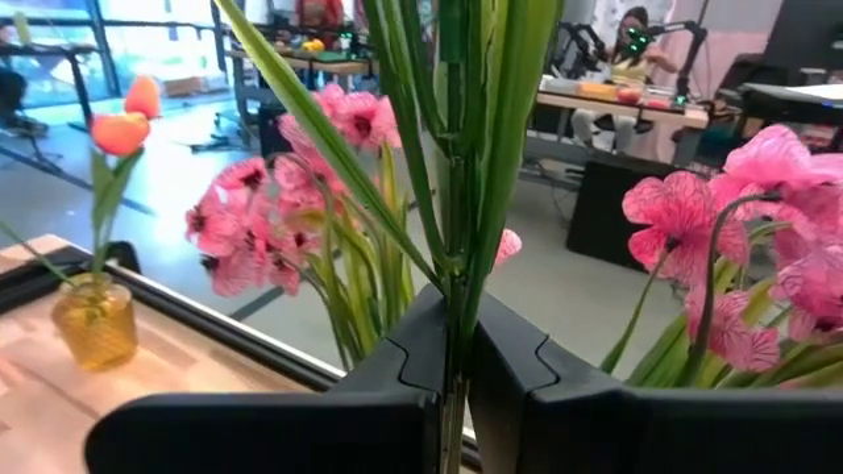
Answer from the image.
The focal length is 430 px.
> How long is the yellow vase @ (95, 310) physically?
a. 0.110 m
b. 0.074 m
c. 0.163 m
a. 0.110 m
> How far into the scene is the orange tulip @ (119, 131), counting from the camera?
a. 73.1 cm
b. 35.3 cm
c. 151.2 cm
b. 35.3 cm
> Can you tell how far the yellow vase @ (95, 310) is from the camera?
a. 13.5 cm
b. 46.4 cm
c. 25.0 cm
b. 46.4 cm
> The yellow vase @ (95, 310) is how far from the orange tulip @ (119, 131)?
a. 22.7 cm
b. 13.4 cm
a. 22.7 cm
